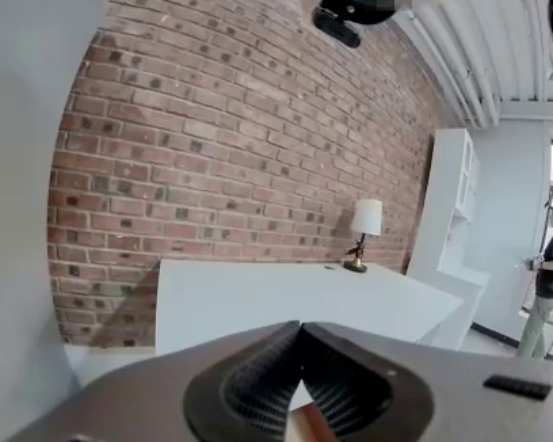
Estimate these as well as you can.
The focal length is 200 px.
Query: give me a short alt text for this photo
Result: a gripper's view of a white surface and a lamp against a brick wall.
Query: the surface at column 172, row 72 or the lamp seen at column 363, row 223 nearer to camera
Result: surface at column 172, row 72
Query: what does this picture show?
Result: a wrist or gripper camera view of a room with a brick wall, a white surface with a small lamp on it, a tall white cabinet, and part of a person at the right edge.
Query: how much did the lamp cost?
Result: can't tell from the photo
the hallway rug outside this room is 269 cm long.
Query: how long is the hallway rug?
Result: 269 cm
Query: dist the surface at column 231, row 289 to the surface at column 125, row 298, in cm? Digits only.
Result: 42.9
